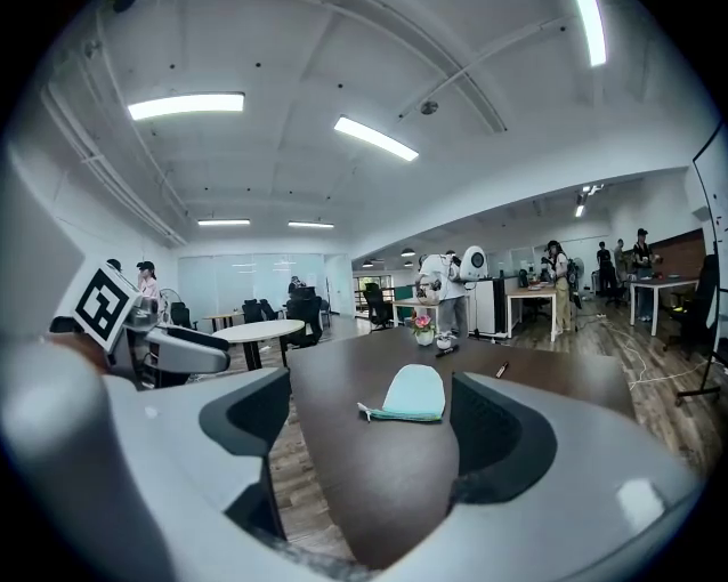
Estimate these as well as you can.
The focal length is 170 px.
Q: What is the depth value of point 258,156? A rough figure will do.
A: approx. 247 cm
Q: How far away does point 218,192 sit from the point where this was shot? A rough figure will do.
A: approx. 310 cm
Q: What distance separates point 346,341 from the camera? A rough figure will do.
A: approx. 100 cm
Q: How far does point 296,318 lie from the point of view of this shot? A rough figure will do.
A: approx. 218 cm
Q: Who's closer to the camera, point 331,443 or point 399,412?
A: point 331,443
